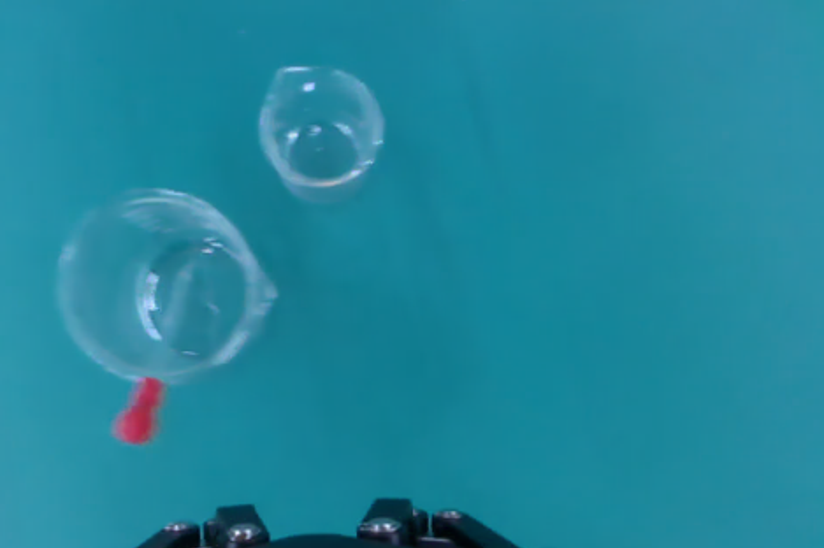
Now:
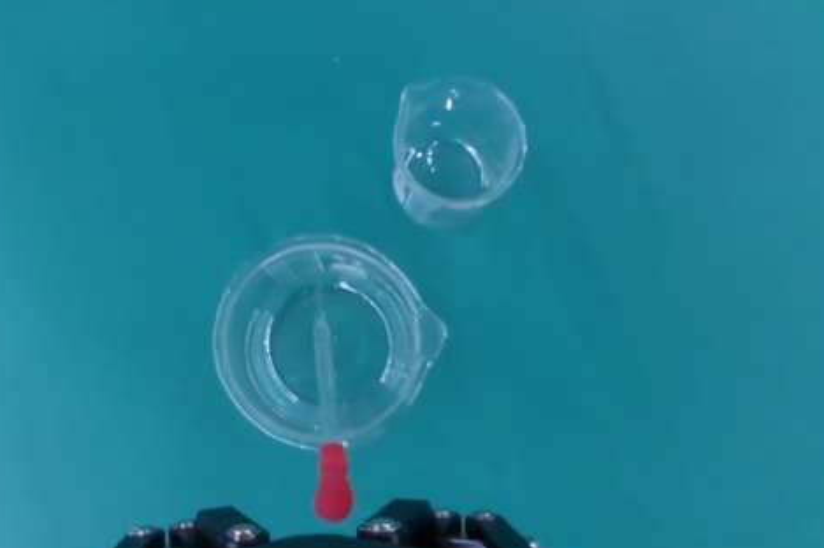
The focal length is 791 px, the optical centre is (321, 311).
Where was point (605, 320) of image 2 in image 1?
[448, 304]
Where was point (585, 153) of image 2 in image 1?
[452, 149]
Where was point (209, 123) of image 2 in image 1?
[109, 76]
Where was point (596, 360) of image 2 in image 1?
[435, 340]
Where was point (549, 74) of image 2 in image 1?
[428, 71]
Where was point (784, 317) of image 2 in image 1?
[609, 320]
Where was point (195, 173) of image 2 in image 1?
[90, 121]
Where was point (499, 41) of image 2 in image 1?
[387, 33]
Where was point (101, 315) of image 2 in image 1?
out of view
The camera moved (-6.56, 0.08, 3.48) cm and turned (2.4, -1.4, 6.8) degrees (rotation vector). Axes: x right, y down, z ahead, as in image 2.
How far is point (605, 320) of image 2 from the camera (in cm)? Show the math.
In image 1: (448, 304)
Lens distortion: small
Without the rotation = (448, 304) rotated by (-2.4, 1.4, -6.8) degrees = (468, 321)
Shift in x = 468 − 605 = -137 px
Pixels from centre = 468 − 321 = 147 px
Depth = (focal length × move right − pixels from centre × move ahead) / shift = (791 × (-6.56) − 147 × 3.48) / (-137) = (-5188.96 − 511.56) / (-137) = -5700.52 / (-137) = 41.6 cm
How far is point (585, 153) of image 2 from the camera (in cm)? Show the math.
In image 1: (452, 149)
Lens distortion: small
Without the rotation = (452, 149) rotated by (-2.4, 1.4, -6.8) degrees = (453, 167)
Shift in x = 453 − 585 = -132 px
Pixels from centre = 453 − 321 = 132 px
Depth = (focal length × move right − pixels from centre × move ahead) / shift = (791 × (-6.56) − 132 × 3.48) / (-132) = (-5188.96 − 459.36) / (-132) = -5648.32 / (-132) = 42.8 cm
